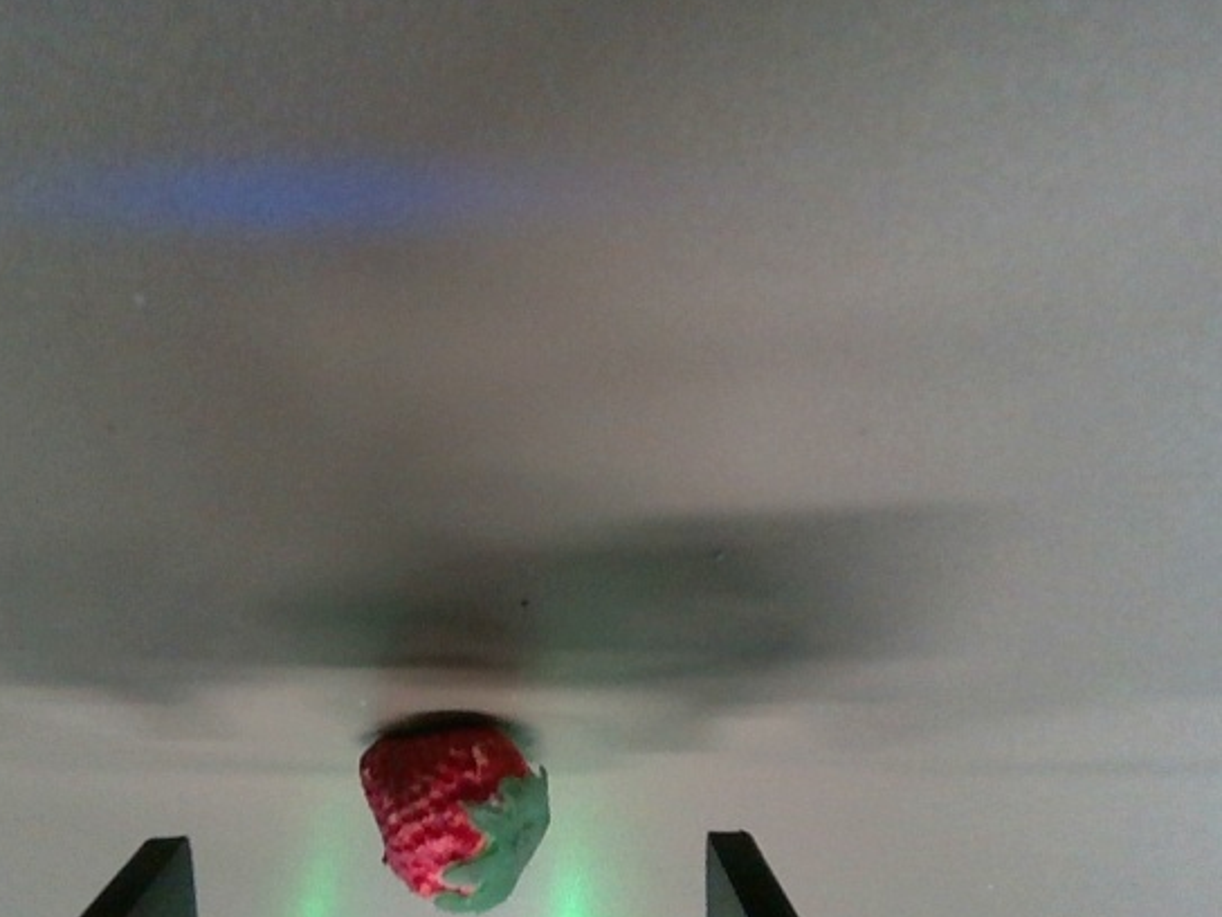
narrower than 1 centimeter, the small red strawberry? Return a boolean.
False
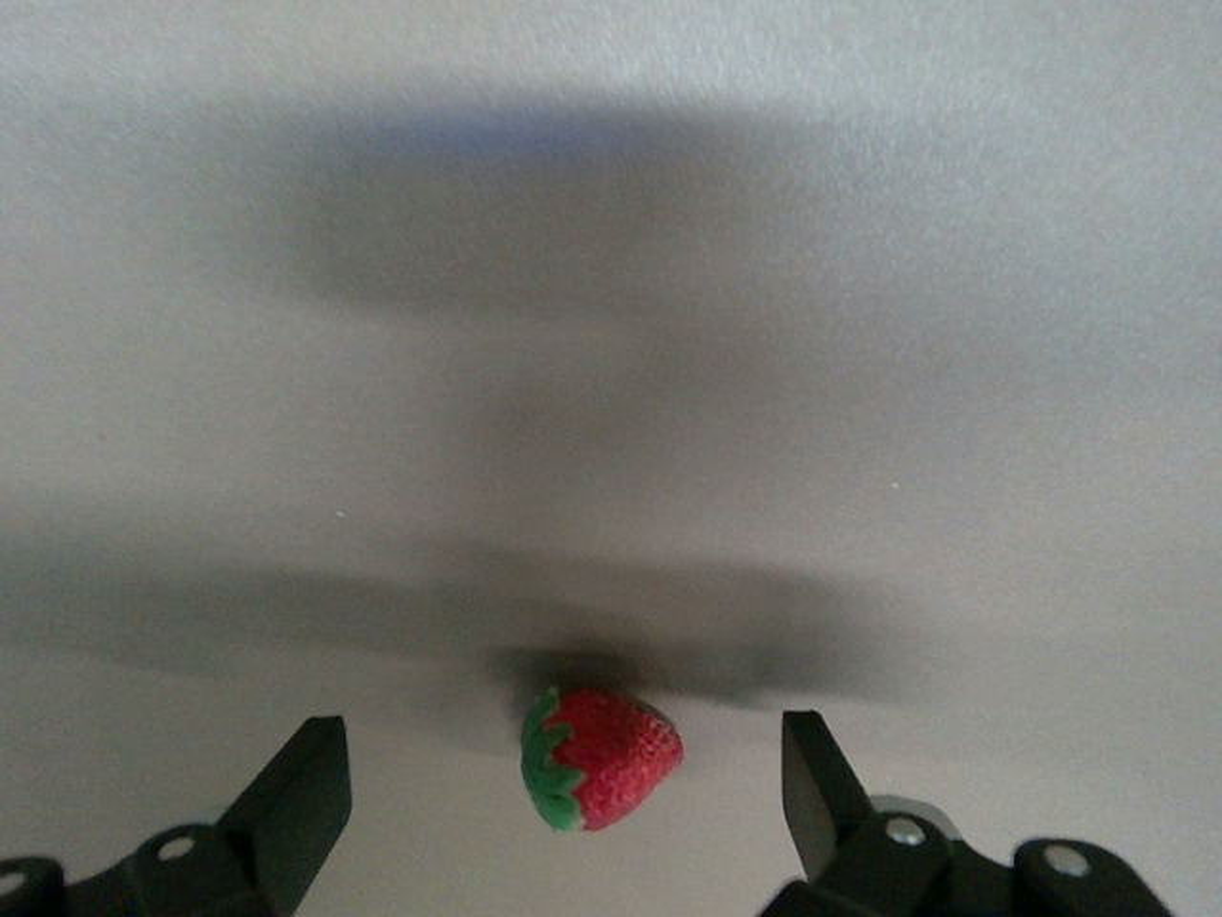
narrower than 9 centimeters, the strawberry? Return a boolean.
True
